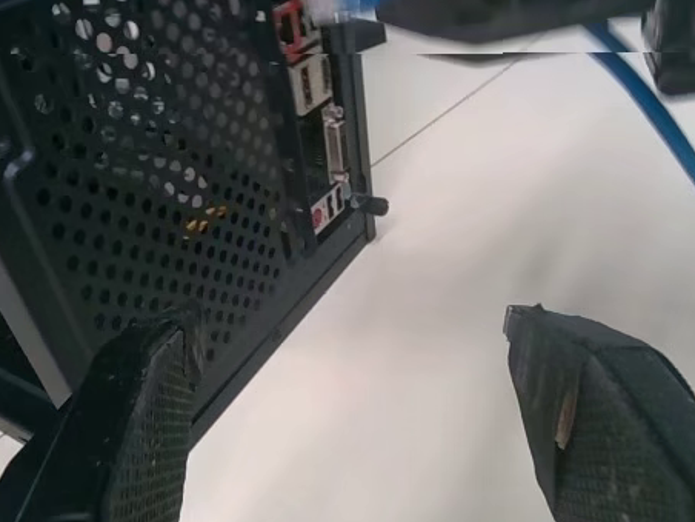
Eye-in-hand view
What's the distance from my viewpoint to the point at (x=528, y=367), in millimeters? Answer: 98 millimeters
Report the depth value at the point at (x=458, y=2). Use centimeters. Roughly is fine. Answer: 15 centimeters
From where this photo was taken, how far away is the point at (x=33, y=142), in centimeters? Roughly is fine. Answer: 14 centimeters
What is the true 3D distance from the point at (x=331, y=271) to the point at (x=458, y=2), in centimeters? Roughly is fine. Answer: 16 centimeters
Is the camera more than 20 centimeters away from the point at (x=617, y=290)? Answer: yes
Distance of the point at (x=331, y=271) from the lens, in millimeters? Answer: 288 millimeters
